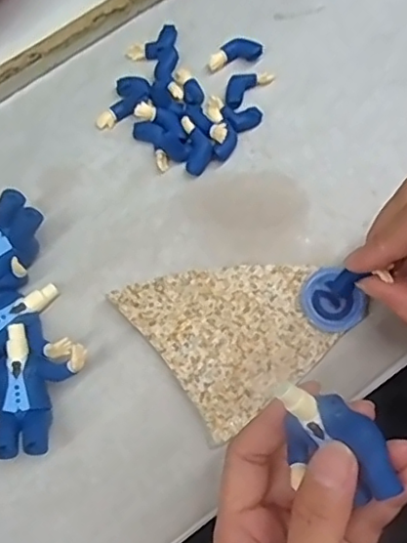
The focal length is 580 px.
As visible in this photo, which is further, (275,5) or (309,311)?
(275,5)

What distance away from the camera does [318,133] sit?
31.3 cm

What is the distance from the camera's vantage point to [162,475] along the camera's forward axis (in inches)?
9.87

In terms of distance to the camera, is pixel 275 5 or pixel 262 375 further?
pixel 275 5

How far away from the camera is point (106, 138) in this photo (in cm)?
30.6

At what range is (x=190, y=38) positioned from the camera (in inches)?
12.87

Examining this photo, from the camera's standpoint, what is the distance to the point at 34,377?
0.249 m

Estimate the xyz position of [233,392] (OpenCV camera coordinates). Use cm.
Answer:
(1.4, 5.5, 26.0)

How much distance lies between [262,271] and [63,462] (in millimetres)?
127

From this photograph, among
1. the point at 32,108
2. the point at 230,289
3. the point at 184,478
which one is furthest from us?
the point at 32,108

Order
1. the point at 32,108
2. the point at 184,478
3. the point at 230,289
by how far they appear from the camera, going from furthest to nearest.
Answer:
the point at 32,108 → the point at 230,289 → the point at 184,478

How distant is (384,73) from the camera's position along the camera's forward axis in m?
0.323

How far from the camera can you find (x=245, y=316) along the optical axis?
0.272m

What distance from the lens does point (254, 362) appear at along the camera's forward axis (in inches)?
10.43

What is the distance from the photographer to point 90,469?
0.821ft

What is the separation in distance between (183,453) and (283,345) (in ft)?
0.222

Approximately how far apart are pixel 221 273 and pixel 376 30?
163 mm

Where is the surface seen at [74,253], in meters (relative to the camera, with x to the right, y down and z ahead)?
(-0.063, -0.008, 0.285)

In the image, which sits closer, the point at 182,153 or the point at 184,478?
the point at 184,478

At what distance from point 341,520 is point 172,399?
10.1 cm

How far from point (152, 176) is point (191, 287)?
0.063 m

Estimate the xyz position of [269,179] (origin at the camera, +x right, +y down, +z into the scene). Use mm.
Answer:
(33, -46, 303)

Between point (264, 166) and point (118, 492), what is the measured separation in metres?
0.175
